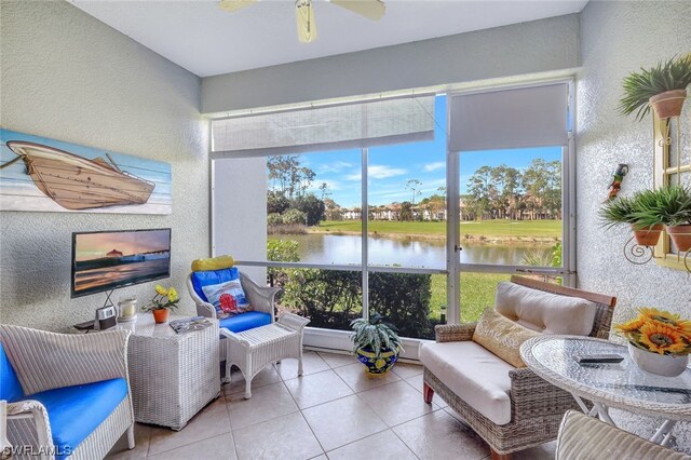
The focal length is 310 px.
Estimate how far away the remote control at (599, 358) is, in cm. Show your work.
Edges: (576, 359), (623, 358)
Real size parallel to the image plane ≈ 20.7 cm
Size in the image = √((623 - 576)² + (359 - 358)²) = 47 px
Distance from the camera = focal length × real size / size in the image = 310 × 20.7 / 47 = 136.5 cm
